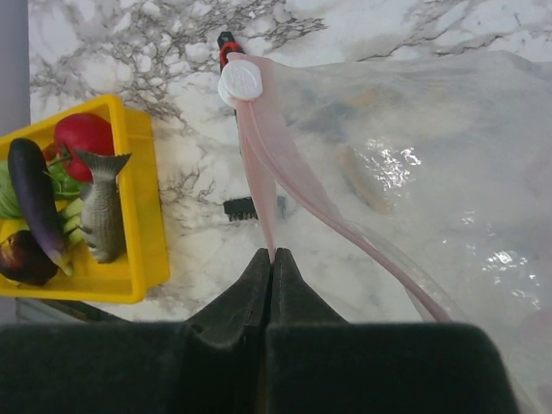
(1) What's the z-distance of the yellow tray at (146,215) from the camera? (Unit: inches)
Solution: 18.4 inches.
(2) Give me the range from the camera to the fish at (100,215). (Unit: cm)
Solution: 45.9 centimetres.
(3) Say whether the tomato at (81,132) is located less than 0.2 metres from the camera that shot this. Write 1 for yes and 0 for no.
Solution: 0
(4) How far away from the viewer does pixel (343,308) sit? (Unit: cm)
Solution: 37.0 centimetres.
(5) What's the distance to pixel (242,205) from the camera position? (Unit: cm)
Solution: 41.4 centimetres.
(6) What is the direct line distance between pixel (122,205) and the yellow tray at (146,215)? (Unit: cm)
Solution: 3.5 centimetres.
